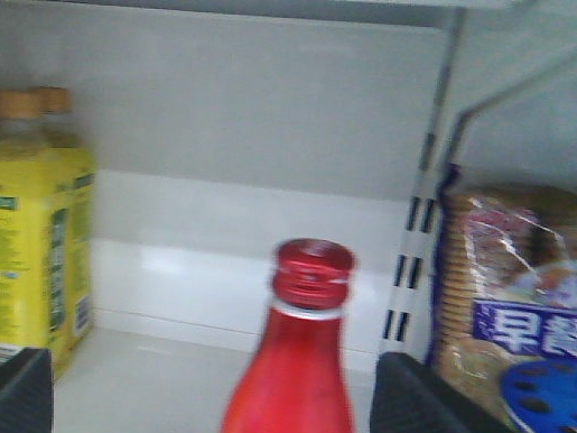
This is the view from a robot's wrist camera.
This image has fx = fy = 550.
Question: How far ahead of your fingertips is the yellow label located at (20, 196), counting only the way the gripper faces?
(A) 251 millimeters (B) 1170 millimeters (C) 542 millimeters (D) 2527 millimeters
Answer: (A) 251 millimeters

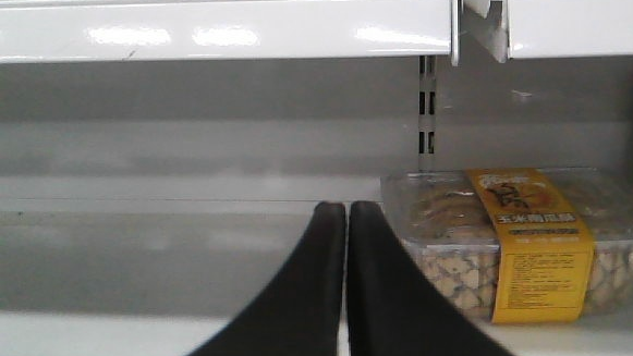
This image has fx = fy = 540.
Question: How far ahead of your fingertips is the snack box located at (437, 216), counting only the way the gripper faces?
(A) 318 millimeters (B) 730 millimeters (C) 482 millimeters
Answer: (A) 318 millimeters

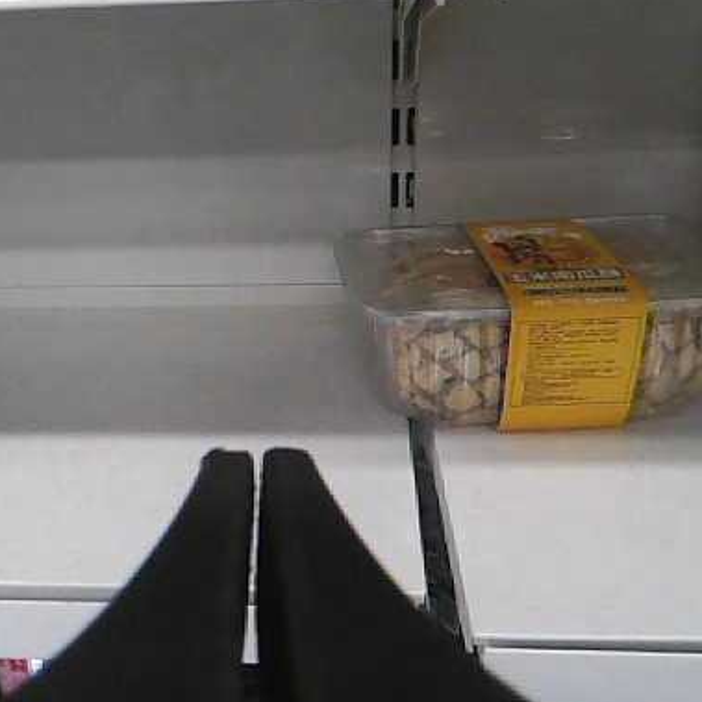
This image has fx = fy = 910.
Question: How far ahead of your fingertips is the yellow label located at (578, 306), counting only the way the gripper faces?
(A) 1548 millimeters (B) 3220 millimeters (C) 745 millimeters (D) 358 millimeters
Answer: (D) 358 millimeters

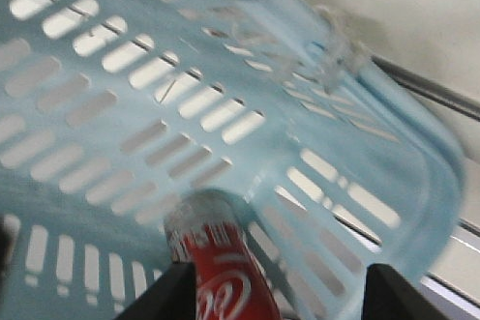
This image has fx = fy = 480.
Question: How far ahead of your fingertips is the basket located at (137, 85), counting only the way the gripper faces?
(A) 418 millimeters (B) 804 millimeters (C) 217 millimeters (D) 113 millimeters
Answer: (C) 217 millimeters

